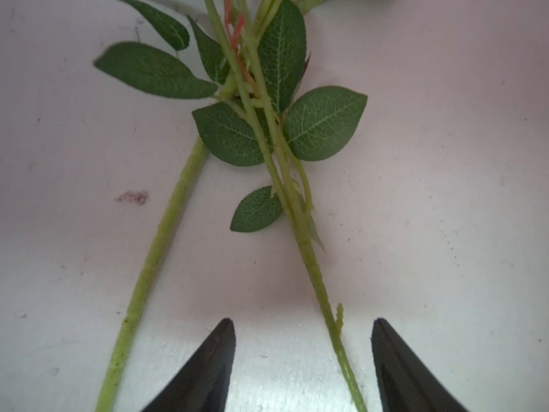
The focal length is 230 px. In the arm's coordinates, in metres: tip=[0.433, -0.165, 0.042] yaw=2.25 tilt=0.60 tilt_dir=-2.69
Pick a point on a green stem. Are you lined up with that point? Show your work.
Green stem: at (164, 235)
Going straight down, the gripper lands at: (292, 310)
Offset right in the image ≈ -0.066 m
Offset up in the image ≈ 0.038 m
Image right, in the arm's axes = (cos(yaw), sin(yaw)) = (cos(2.25), sin(2.25)) = (-0.628, 0.778)
Image up, in the arm's axes = (-sin(yaw), cos(yaw)) = (-0.778, -0.628)
Move = offset right * image right + offset up * image up = -0.066 * (-0.628, 0.778) + 0.038 * (-0.778, -0.628) = (0.012, -0.075) m
Goal = tip + move = (0.433, -0.165) + (0.012, -0.075) = (0.445, -0.240) m
Distance to move = sqrt(0.012^2 + (-0.075)^2) = 0.076 m
Lined up (within 0.02 m)? 0.076 >= 0.02, so no
